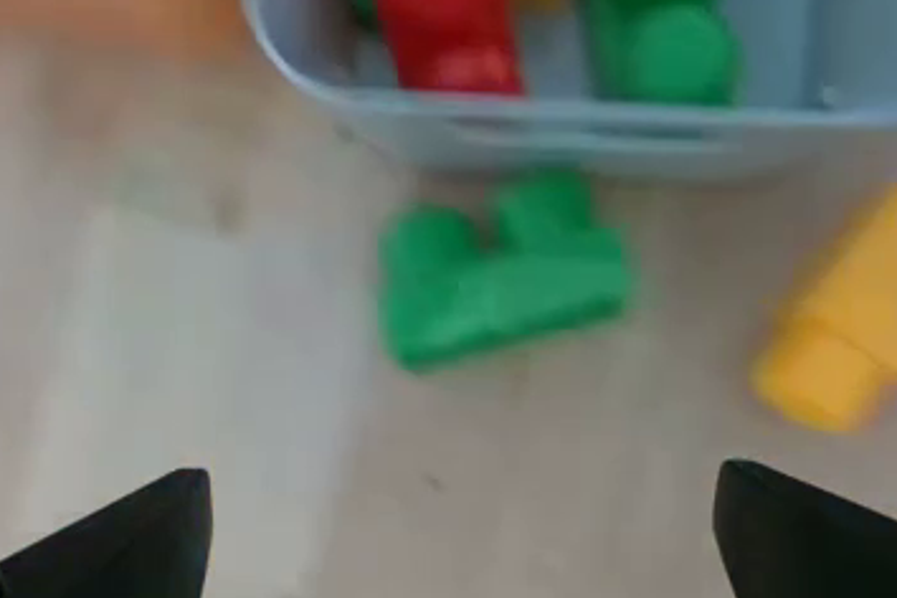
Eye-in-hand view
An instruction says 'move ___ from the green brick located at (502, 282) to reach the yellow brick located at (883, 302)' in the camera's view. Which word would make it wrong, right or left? left
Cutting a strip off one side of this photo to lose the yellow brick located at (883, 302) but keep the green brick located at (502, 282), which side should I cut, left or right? right
